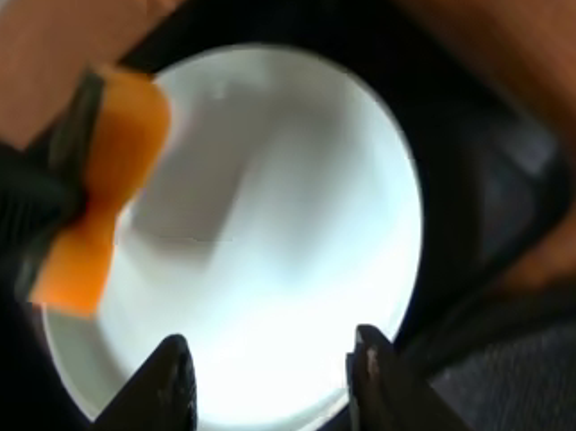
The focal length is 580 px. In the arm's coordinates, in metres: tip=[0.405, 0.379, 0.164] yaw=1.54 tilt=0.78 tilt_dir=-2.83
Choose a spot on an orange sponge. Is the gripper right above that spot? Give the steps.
Orange sponge: pixel (131, 127)
Spot straight below the gripper: (379, 354)
Error right in the image ≈ -0.079 m
Error up in the image ≈ 0.084 m
Image right, in the arm's axes = (cos(yaw), sin(yaw)) = (cos(1.54), sin(1.54)) = (0.031, 1.000)
Image up, in the arm's axes = (-sin(yaw), cos(yaw)) = (-1.000, 0.031)
Move = error right * image right + error up * image up = -0.079 * (0.031, 1.000) + 0.084 * (-1.000, 0.031) = (-0.086, -0.076) m
Goal = tip + move = (0.405, 0.379) + (-0.086, -0.076) = (0.319, 0.303) m
Length of the move = sqrt((-0.086)^2 + (-0.076)^2) = 0.115 m
Lined up (within 0.02 m)? 0.115 >= 0.02, so no
